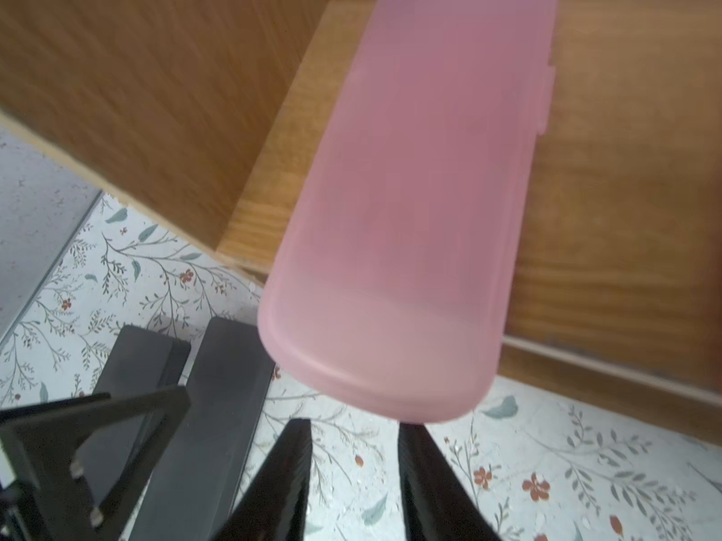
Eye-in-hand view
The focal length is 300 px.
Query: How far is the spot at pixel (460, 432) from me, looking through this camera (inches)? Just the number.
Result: 9.7
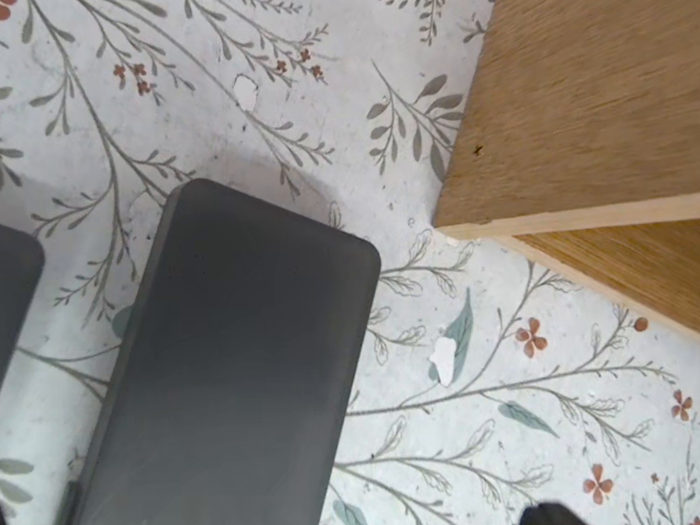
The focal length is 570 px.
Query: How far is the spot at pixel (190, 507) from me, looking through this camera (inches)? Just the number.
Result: 5.9
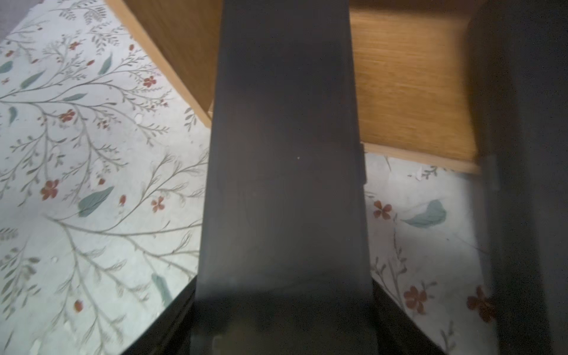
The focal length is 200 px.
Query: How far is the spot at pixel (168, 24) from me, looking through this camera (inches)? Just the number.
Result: 4.4
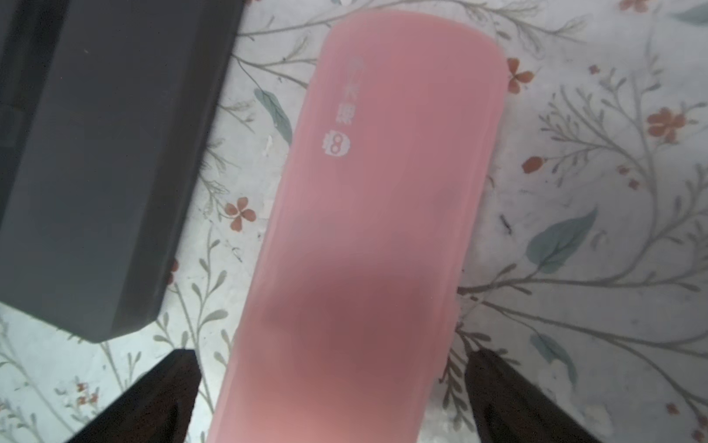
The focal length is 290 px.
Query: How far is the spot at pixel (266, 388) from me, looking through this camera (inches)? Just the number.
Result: 4.7
